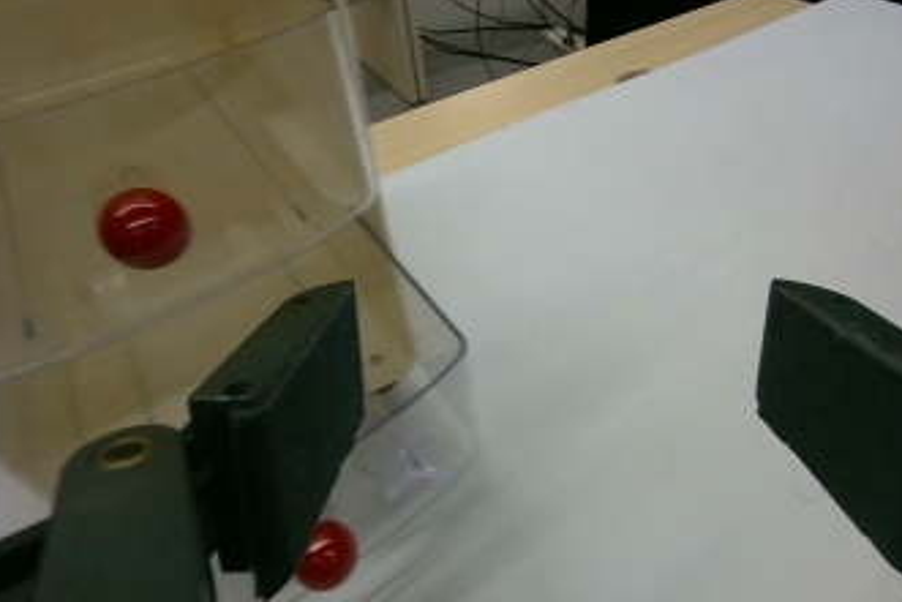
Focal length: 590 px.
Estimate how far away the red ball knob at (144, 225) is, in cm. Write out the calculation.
Real span ≈ 1.7 cm
Edges: (144, 189), (144, 268)
Span in the image = 268 - 189 = 79 px
Distance from the camera = focal length * real span / span in the image = 590 * 1.7 / 79 = 12.7 cm
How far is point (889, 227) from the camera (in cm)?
32.9
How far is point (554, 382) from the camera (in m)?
0.262
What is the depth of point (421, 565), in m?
0.209
